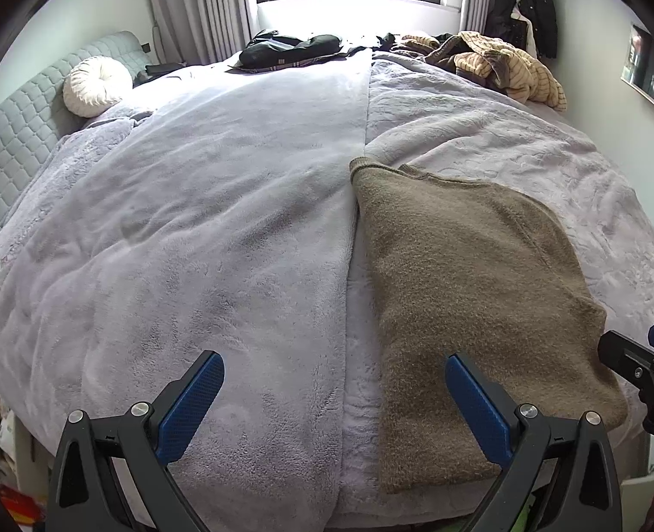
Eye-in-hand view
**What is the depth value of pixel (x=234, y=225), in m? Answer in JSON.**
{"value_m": 0.249}

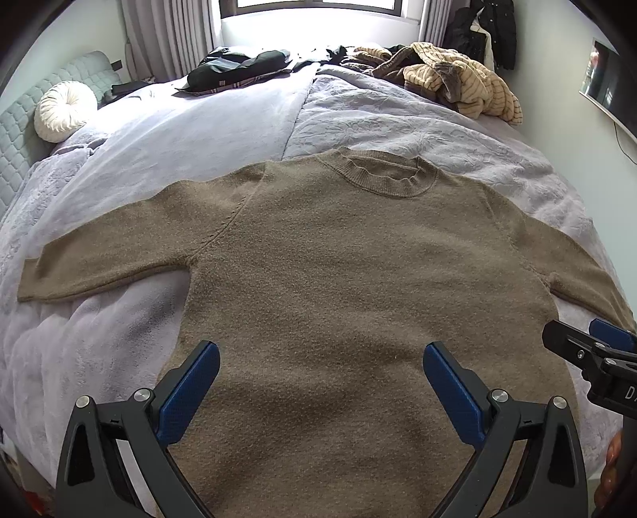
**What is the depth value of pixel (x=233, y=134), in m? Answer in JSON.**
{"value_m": 0.373}

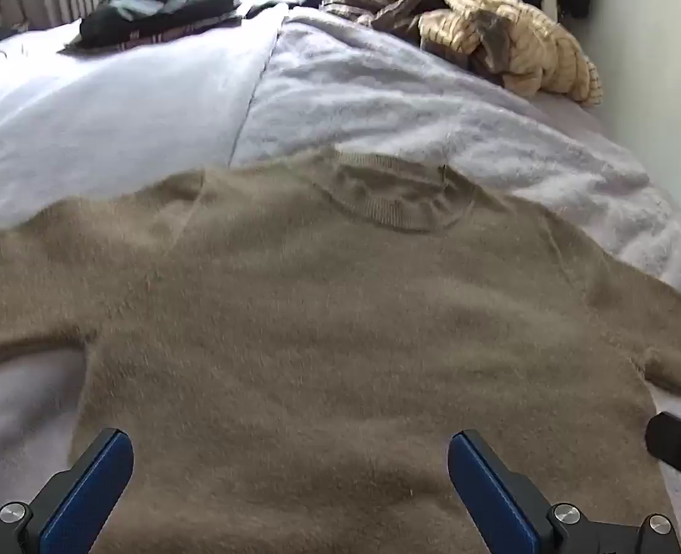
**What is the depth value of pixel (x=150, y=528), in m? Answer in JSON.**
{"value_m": 0.143}

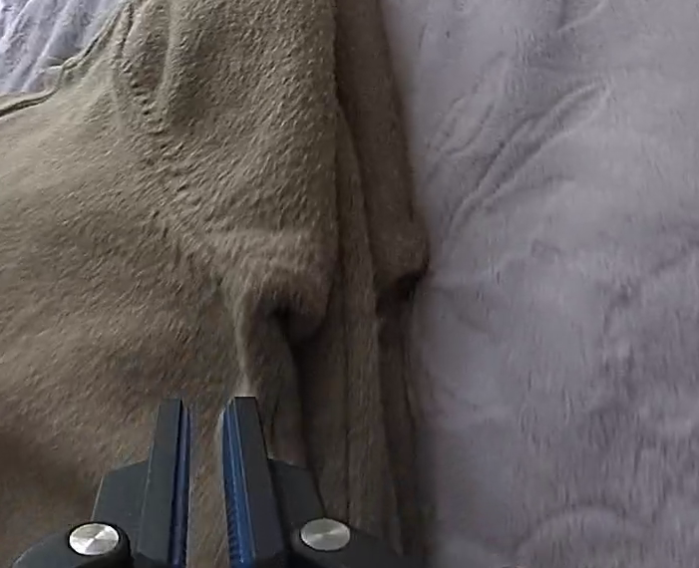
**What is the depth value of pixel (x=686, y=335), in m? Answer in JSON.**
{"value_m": 0.102}

